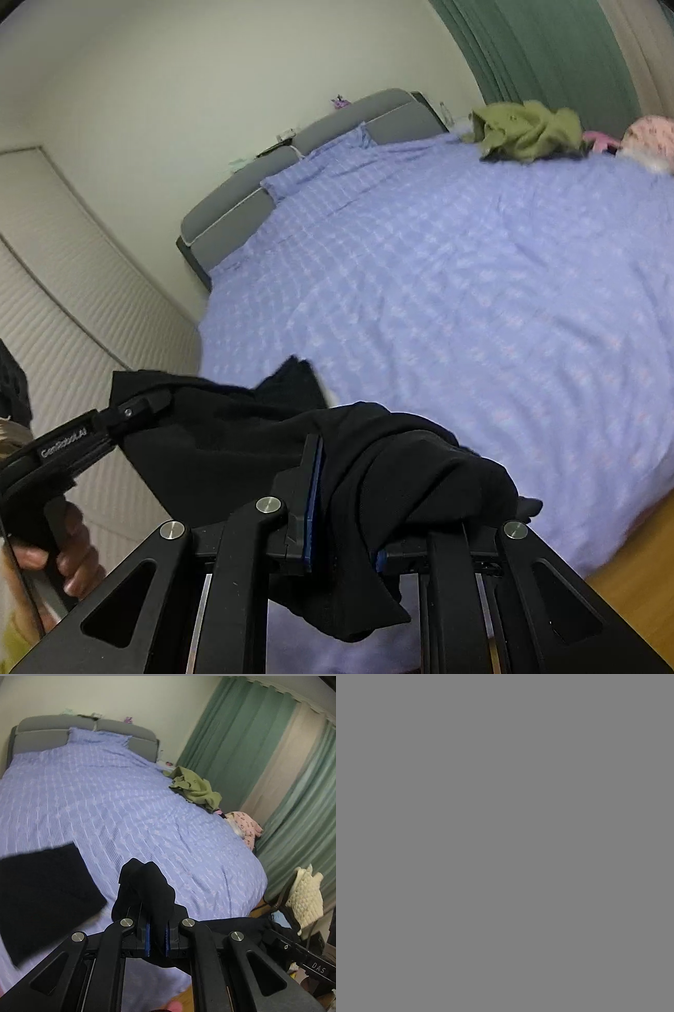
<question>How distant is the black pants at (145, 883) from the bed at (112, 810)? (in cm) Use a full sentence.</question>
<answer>The estimated distance from the black pants at (145, 883) to the bed at (112, 810) is 75.6cm.</answer>
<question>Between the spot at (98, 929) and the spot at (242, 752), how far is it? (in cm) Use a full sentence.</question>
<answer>From the spot at (242, 752) to the spot at (98, 929) it is 235.8cm.</answer>
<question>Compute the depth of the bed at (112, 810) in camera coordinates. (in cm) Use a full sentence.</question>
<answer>The bed at (112, 810) appears at a camera distance of 77.4cm.</answer>
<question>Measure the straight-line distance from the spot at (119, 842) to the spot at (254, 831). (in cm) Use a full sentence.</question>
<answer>The 3D distance between the spot at (119, 842) and the spot at (254, 831) comes to 155.8cm.</answer>
